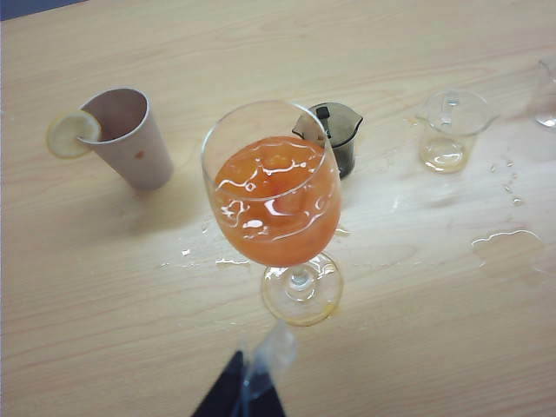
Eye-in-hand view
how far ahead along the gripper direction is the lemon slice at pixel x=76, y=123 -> 0.29 metres
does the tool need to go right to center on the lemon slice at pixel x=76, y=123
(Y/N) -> N
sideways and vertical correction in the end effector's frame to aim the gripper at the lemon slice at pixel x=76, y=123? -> 0.19 metres left and 0.03 metres down
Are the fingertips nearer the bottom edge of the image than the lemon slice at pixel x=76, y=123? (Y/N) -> Y
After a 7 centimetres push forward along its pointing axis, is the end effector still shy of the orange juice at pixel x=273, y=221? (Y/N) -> Y
